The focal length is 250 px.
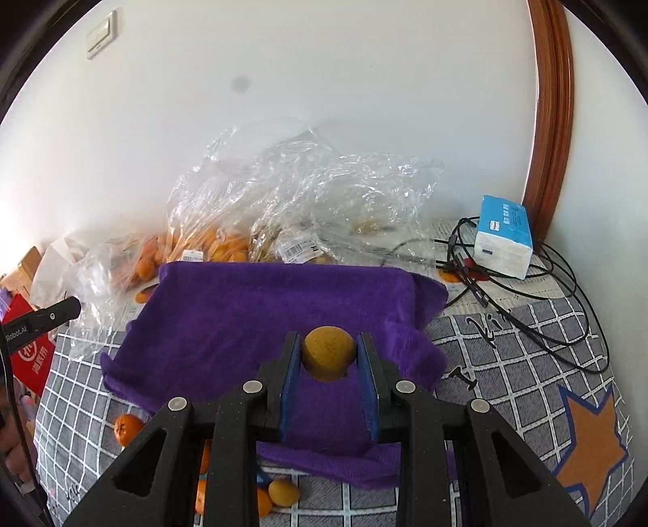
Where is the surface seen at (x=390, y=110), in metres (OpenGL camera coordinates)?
(0.093, 0.248, -0.308)

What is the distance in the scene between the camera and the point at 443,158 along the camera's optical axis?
0.354 metres

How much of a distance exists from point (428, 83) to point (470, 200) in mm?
228

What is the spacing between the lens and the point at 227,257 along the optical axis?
1.140ft

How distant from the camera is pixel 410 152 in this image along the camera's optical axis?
35.1 cm

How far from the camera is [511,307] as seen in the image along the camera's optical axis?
256 millimetres

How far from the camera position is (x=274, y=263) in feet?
1.002

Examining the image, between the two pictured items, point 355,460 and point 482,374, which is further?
point 482,374

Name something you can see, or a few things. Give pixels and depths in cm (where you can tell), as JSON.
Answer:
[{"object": "red box", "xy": [30, 357]}, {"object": "round yellow-brown fruit", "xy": [329, 354], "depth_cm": 11.0}, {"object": "small yellow fruit", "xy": [283, 491]}]

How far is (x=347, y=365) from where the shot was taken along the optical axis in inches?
4.41

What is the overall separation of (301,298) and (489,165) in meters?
0.398

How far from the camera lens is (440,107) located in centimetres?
29.7

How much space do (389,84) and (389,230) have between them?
22.7 cm

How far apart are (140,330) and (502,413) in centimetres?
42.1

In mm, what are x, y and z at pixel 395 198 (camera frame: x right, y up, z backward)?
(90, 105, -318)

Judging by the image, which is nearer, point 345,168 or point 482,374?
point 482,374

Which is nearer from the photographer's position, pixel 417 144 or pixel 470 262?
pixel 470 262

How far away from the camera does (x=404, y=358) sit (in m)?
0.200
